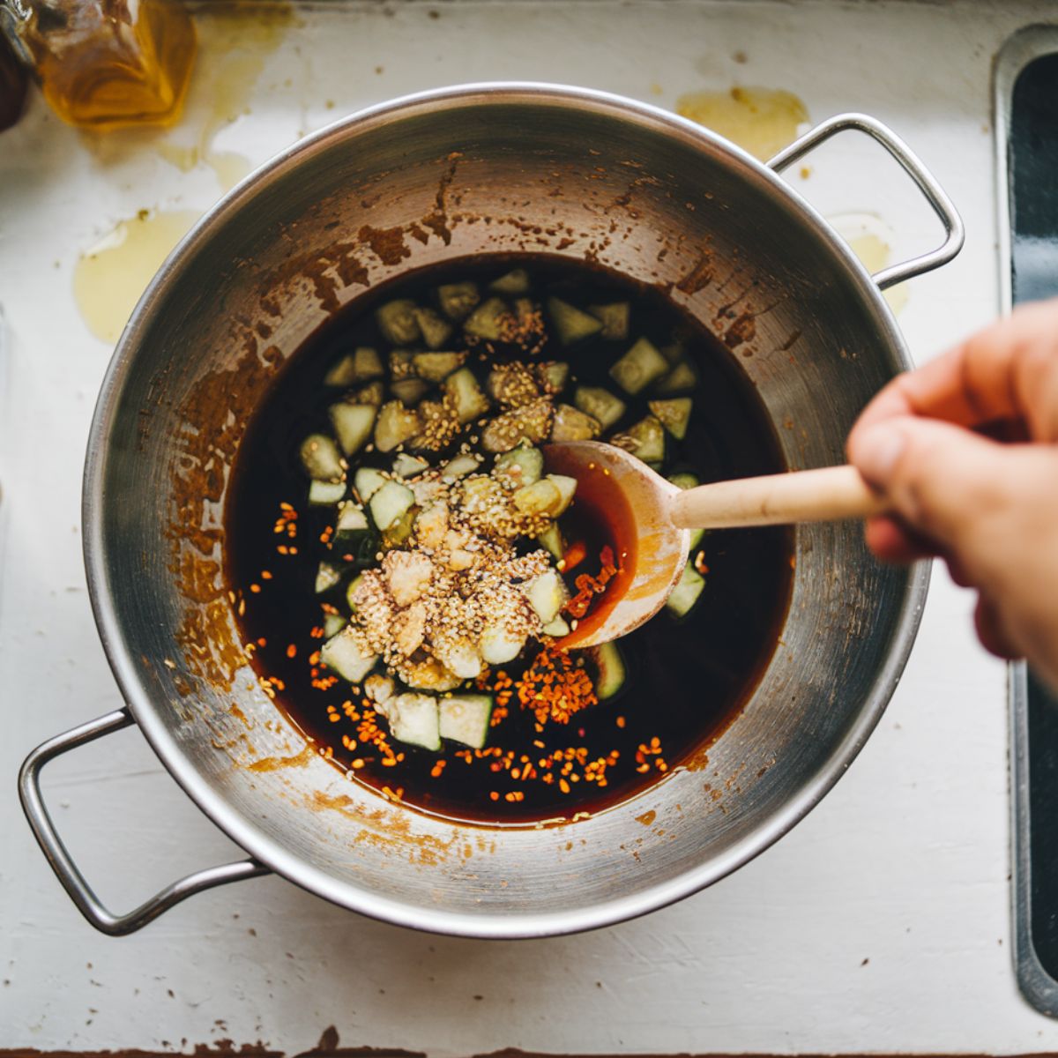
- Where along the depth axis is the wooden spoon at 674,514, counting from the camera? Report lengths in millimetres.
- The camera is 409 millimetres from the wooden spoon at 674,514.
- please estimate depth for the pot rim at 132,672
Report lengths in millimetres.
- About 394 millimetres.
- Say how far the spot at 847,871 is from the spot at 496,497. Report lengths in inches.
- That's roughly 7.6 inches.
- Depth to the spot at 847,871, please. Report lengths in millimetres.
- About 457 millimetres.
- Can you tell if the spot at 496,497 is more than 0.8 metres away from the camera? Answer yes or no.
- No.
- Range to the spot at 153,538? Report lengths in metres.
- Somewhere near 0.432 metres.
